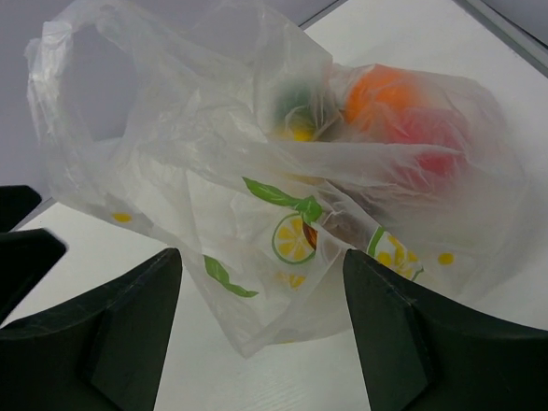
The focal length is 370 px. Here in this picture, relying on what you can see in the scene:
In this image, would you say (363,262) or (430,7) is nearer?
(363,262)

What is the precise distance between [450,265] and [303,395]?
181 millimetres

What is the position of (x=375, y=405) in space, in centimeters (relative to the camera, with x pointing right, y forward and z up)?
(3.0, 10.8, -5.9)

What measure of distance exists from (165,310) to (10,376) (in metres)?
0.07

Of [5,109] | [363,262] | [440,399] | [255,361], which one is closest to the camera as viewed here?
[440,399]

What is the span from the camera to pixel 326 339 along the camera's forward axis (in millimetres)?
360

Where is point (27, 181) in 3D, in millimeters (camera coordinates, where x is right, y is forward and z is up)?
(-463, 669, 45)

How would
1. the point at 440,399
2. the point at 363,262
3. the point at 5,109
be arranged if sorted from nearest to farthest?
the point at 440,399, the point at 363,262, the point at 5,109

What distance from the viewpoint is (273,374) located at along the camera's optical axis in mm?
370

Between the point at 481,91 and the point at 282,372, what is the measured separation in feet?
1.17

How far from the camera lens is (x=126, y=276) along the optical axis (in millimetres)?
109

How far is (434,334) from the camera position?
0.07m

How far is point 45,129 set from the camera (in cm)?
16.8

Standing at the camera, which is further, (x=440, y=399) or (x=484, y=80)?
(x=484, y=80)

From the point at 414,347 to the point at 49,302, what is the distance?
2.071 feet

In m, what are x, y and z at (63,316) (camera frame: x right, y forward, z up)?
(-0.046, 0.078, -0.024)

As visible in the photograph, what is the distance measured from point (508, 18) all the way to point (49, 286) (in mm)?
740

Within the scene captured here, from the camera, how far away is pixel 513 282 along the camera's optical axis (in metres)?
0.31

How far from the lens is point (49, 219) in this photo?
0.66m

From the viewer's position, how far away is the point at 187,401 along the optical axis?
39.9 centimetres

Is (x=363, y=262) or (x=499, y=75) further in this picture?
(x=499, y=75)

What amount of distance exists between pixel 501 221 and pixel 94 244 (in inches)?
21.48

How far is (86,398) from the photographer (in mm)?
70
